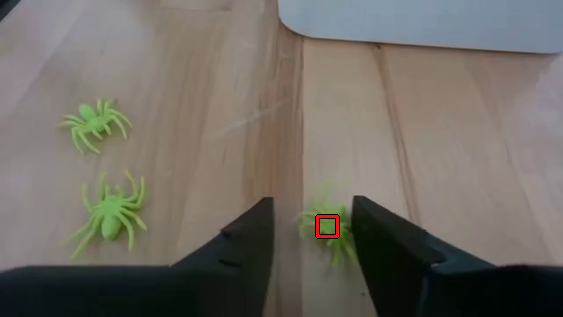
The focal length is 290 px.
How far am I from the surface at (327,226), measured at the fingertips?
9 mm
